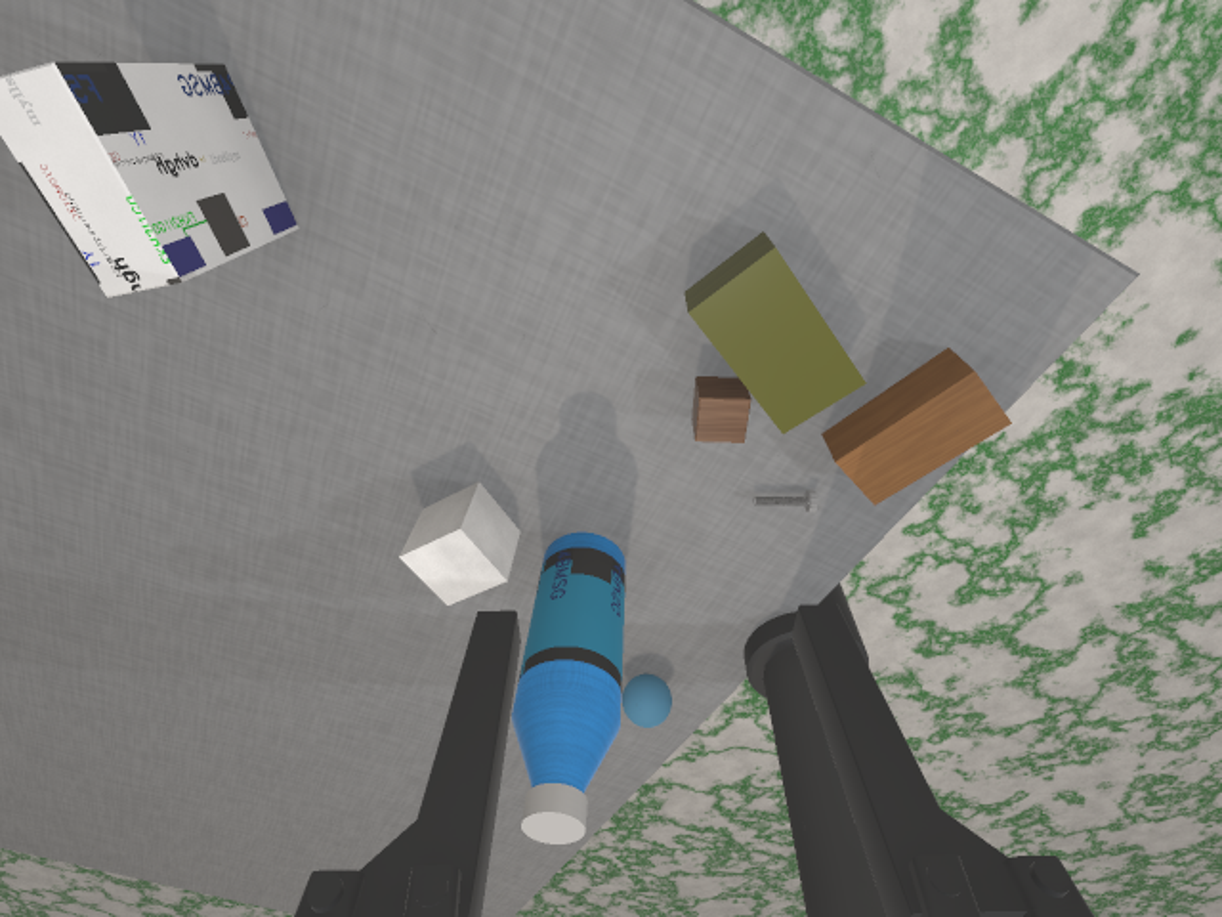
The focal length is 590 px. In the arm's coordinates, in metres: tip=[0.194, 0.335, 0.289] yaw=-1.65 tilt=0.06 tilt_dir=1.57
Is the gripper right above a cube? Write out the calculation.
Cube: at (720, 409)
Spot straight below the gripper: (648, 303)
Gap right in the image: about 0.039 m
Gap up in the image: about -0.050 m
Image right, in the arm's axes = (cos(yaw), sin(yaw)) = (cos(-1.65), sin(-1.65)) = (-0.079, -0.997)
Image up, in the arm's axes = (-sin(yaw), cos(yaw)) = (0.997, -0.079)
Move = gap right * image right + gap up * image up = 0.039 * (-0.079, -0.997) + (-0.050) * (0.997, -0.079) = (-0.053, -0.035) m
Target = tip + move = (0.194, 0.335) + (-0.053, -0.035) = (0.141, 0.300) m
Distance to move = sqrt((-0.053)^2 + (-0.035)^2) = 0.064 m
Lined up (within 0.02 m)? 0.064 >= 0.02, so no
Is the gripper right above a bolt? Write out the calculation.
Bolt: at (791, 501)
Spot straight below the gripper: (648, 303)
Gap right in the image: about 0.091 m
Gap up in the image: about -0.125 m
Image right, in the arm's axes = (cos(yaw), sin(yaw)) = (cos(-1.65), sin(-1.65)) = (-0.079, -0.997)
Image up, in the arm's axes = (-sin(yaw), cos(yaw)) = (0.997, -0.079)
Move = gap right * image right + gap up * image up = 0.091 * (-0.079, -0.997) + (-0.125) * (0.997, -0.079) = (-0.132, -0.081) m
Target = tip + move = (0.194, 0.335) + (-0.132, -0.081) = (0.062, 0.254) m
Distance to move = sqrt((-0.132)^2 + (-0.081)^2) = 0.155 m
Lined up (within 0.02 m)? 0.155 >= 0.02, so no
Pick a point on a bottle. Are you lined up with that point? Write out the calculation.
Bottle: at (569, 682)
Spot straight below the gripper: (648, 303)
Gap right in the image: about -0.039 m
Gap up in the image: about -0.161 m
Image right, in the arm's axes = (cos(yaw), sin(yaw)) = (cos(-1.65), sin(-1.65)) = (-0.079, -0.997)
Image up, in the arm's axes = (-sin(yaw), cos(yaw)) = (0.997, -0.079)
Move = gap right * image right + gap up * image up = -0.039 * (-0.079, -0.997) + (-0.161) * (0.997, -0.079) = (-0.157, 0.052) m
Target = tip + move = (0.194, 0.335) + (-0.157, 0.052) = (0.037, 0.387) m
Distance to move = sqrt((-0.157)^2 + 0.052^2) = 0.165 m
Lined up (within 0.02 m)? 0.165 >= 0.02, so no
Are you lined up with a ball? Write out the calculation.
Ball: at (646, 700)
Spot straight below the gripper: (648, 303)
Gap right in the image: about 0.003 m
Gap up in the image: about -0.300 m
Image right, in the arm's axes = (cos(yaw), sin(yaw)) = (cos(-1.65), sin(-1.65)) = (-0.079, -0.997)
Image up, in the arm's axes = (-sin(yaw), cos(yaw)) = (0.997, -0.079)
Move = gap right * image right + gap up * image up = 0.003 * (-0.079, -0.997) + (-0.300) * (0.997, -0.079) = (-0.299, 0.021) m
Target = tip + move = (0.194, 0.335) + (-0.299, 0.021) = (-0.105, 0.356) m
Distance to move = sqrt((-0.299)^2 + 0.021^2) = 0.300 m
Lined up (within 0.02 m)? 0.300 >= 0.02, so no
